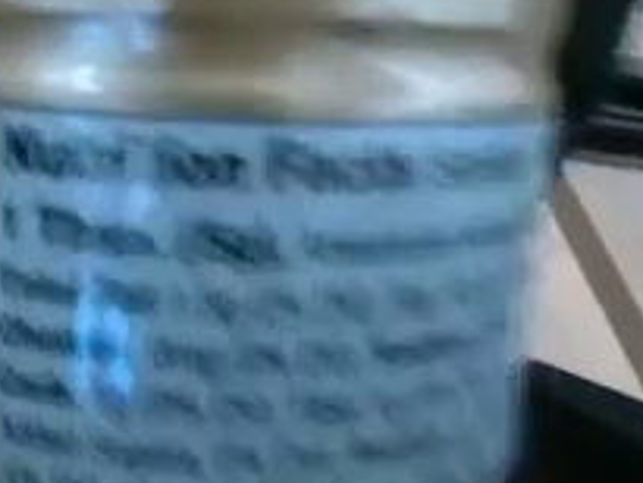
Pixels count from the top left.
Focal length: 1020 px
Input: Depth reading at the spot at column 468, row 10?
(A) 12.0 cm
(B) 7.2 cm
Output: (B) 7.2 cm
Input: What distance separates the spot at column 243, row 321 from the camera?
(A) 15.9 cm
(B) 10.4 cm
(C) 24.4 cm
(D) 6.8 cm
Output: (D) 6.8 cm
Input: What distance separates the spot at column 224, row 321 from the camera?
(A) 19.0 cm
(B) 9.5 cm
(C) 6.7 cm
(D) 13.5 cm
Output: (C) 6.7 cm
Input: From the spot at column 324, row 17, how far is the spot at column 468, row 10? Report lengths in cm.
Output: 1.1 cm
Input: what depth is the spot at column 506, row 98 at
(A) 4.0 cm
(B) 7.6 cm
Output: (B) 7.6 cm
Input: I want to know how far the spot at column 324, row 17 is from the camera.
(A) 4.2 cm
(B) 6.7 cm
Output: (B) 6.7 cm
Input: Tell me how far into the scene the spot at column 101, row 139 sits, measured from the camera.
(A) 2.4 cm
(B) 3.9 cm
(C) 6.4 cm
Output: (C) 6.4 cm
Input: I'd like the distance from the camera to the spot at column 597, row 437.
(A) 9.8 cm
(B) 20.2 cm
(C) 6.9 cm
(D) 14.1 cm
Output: (A) 9.8 cm
